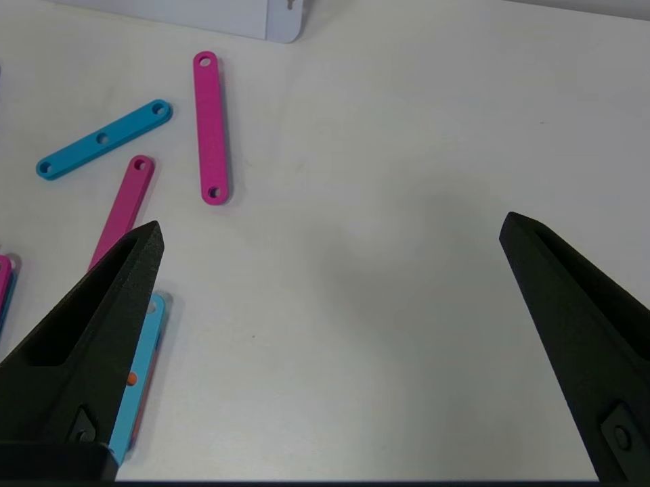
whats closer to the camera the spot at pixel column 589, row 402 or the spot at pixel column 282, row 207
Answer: the spot at pixel column 589, row 402
